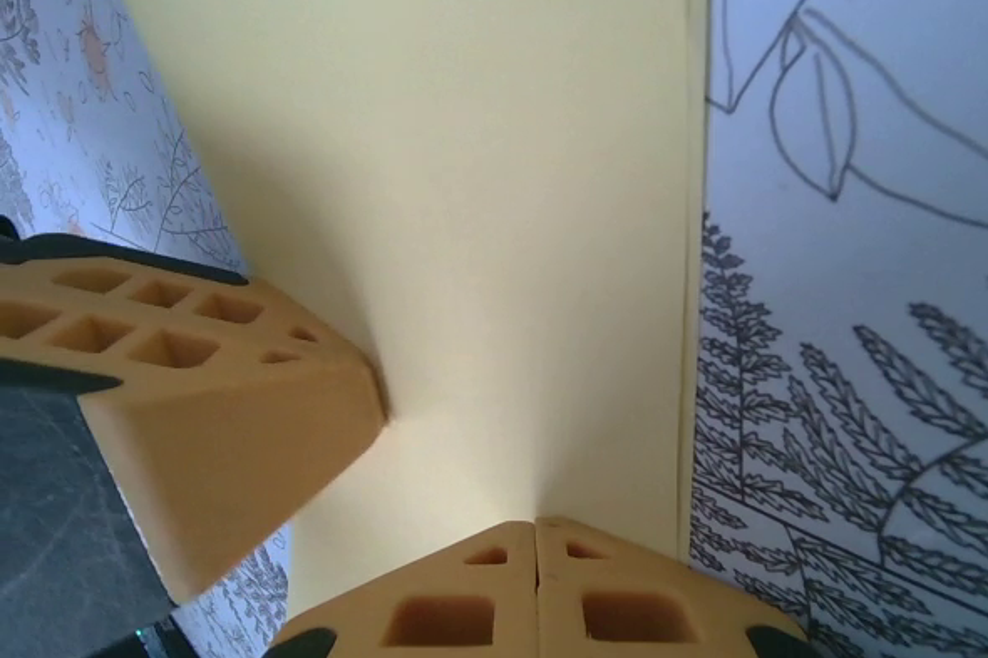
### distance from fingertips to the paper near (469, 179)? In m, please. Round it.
That's about 0.05 m.

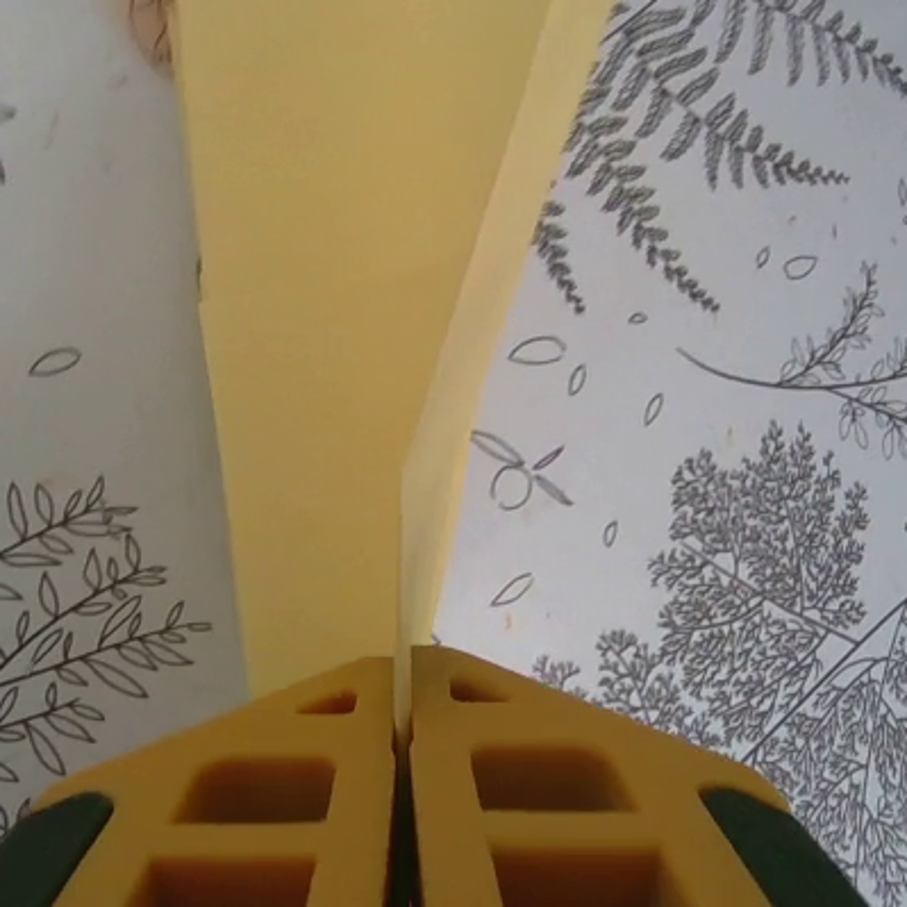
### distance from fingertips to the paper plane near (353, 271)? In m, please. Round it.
That's about 0.05 m.

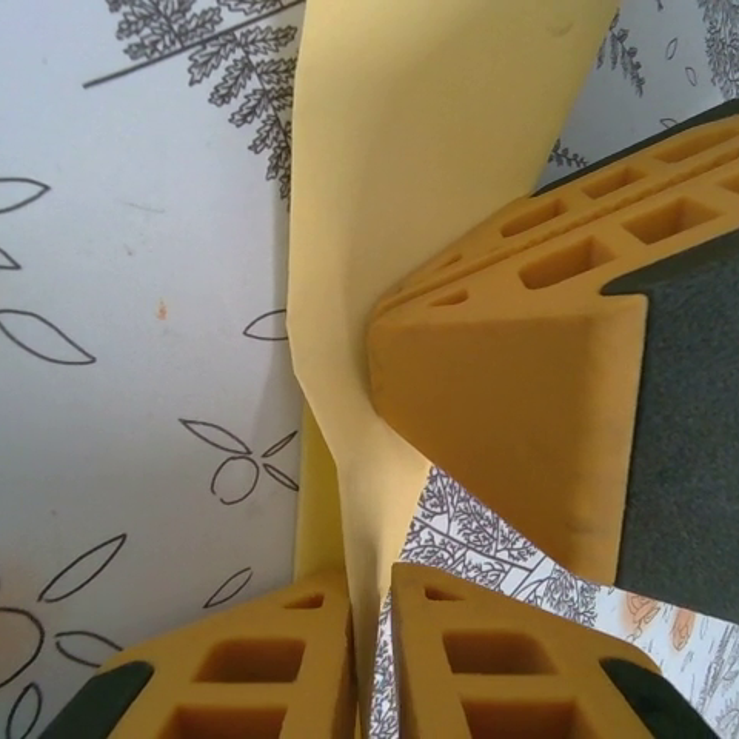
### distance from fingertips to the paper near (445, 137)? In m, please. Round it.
That's about 0.07 m.

